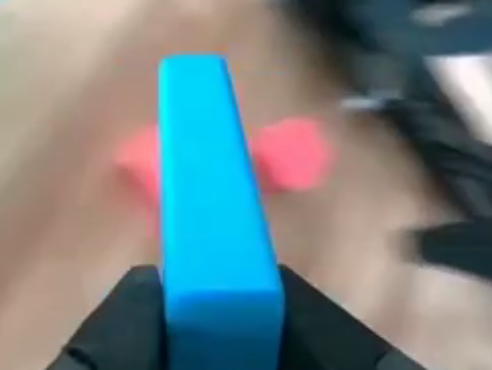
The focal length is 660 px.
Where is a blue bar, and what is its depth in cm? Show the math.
Location: (212, 230)
Edge pixels: (161, 239), (269, 233)
Size in the image = sqrt((269 - 161)^2 + (239 - 233)^2) = 108 px
Actual size: about 1.5 cm
Distance = focal length * actual size / size in the image = 660 * 1.5 / 108 = 9.2 cm
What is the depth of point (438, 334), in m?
0.477
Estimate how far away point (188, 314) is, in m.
0.083
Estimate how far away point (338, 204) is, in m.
0.434
